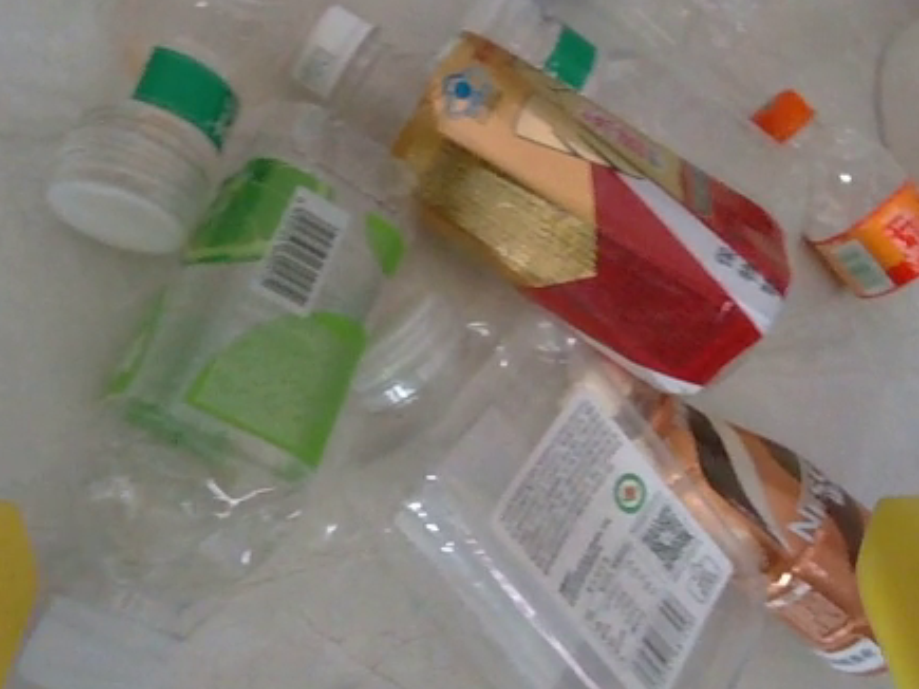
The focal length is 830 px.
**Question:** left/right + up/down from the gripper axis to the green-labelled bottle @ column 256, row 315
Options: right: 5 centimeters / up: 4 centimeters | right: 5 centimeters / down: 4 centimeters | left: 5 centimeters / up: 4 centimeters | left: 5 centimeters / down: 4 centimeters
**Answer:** left: 5 centimeters / down: 4 centimeters

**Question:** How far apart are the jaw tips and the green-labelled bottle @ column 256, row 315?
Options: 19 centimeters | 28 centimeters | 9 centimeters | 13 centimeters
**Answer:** 13 centimeters

